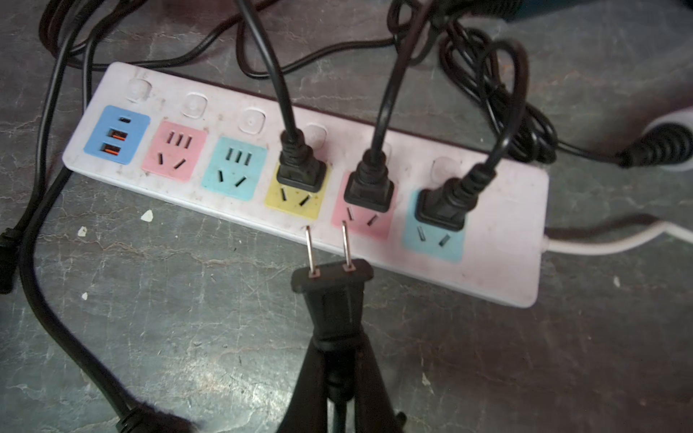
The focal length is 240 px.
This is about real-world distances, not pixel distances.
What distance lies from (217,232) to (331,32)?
0.178 metres

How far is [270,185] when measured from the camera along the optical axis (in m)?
0.149

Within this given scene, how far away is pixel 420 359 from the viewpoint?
0.502 ft

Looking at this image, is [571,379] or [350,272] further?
[571,379]

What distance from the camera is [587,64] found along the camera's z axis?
19.2cm

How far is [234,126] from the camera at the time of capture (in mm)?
157

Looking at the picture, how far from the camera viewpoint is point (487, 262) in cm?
13.6

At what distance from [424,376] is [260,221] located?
13.5cm

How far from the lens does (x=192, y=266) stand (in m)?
0.170

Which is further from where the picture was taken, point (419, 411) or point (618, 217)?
point (618, 217)

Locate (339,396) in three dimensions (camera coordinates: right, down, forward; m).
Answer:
(-0.001, 0.061, 0.086)

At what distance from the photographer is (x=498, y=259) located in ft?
0.447

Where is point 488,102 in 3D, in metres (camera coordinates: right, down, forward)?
(0.103, -0.073, 0.172)

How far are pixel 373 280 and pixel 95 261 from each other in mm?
198

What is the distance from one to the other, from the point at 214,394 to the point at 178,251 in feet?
0.297

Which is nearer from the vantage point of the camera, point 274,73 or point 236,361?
point 274,73

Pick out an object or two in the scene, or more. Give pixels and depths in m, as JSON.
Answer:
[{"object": "black two-prong plug", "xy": [332, 285], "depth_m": 0.080}, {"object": "pink socket", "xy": [174, 150], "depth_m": 0.155}, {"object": "power strip", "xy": [498, 240], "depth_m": 0.139}, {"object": "teal socket", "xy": [234, 167], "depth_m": 0.152}]

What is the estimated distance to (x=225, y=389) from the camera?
15.3cm
